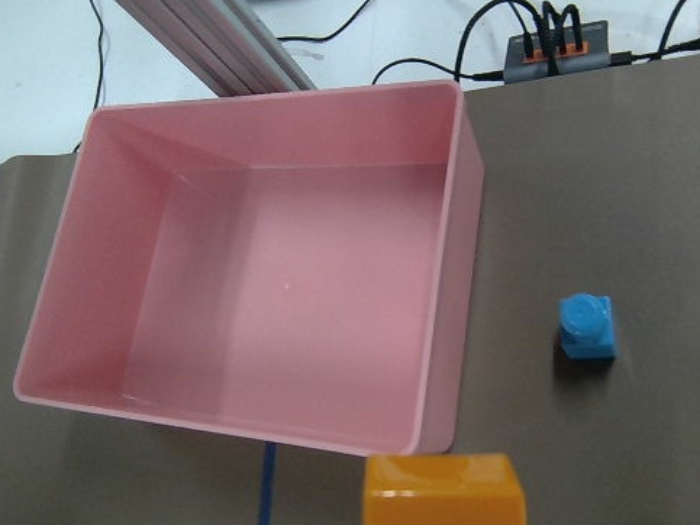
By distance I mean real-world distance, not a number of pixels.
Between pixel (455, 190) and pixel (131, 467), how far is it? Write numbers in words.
Fourteen inches.

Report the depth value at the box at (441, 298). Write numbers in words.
Sixteen inches.

